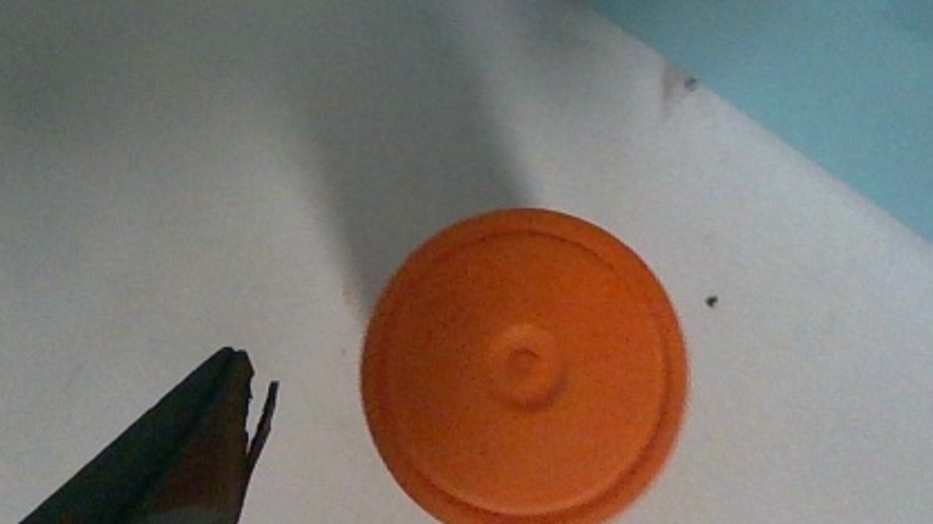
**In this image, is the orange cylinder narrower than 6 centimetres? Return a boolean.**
true

